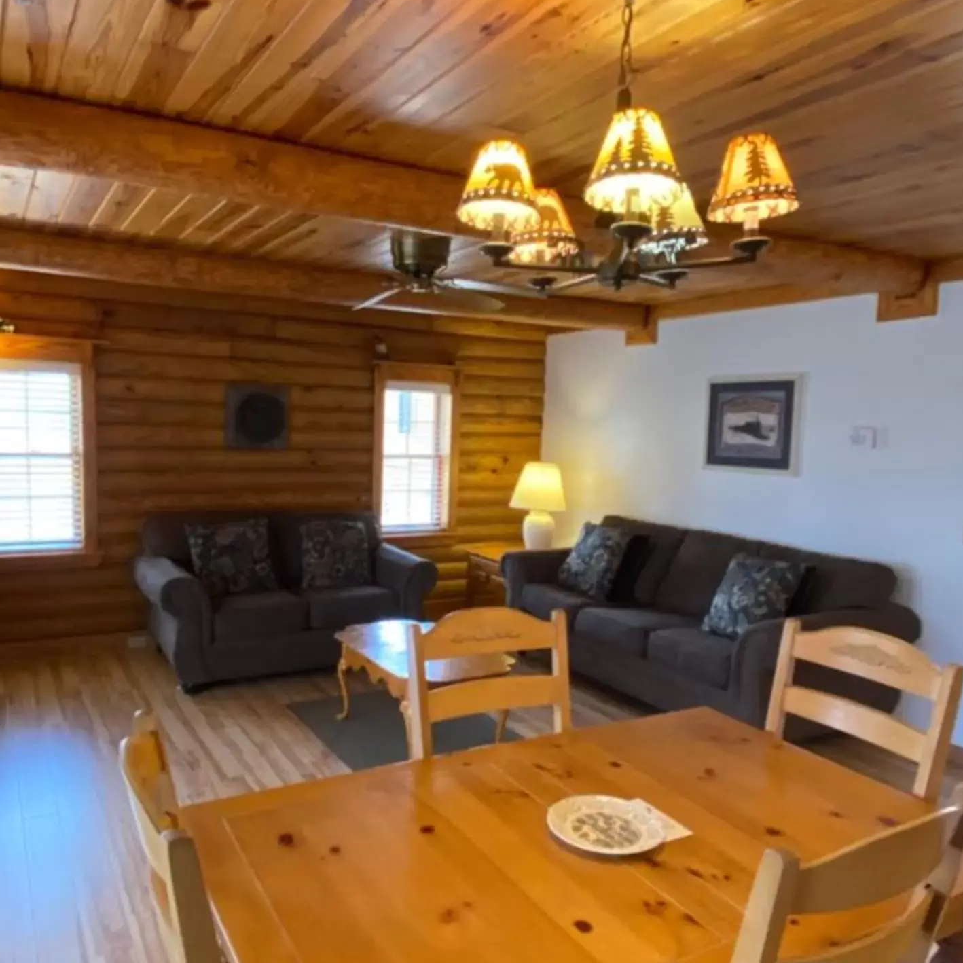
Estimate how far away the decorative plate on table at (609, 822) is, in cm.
160.8
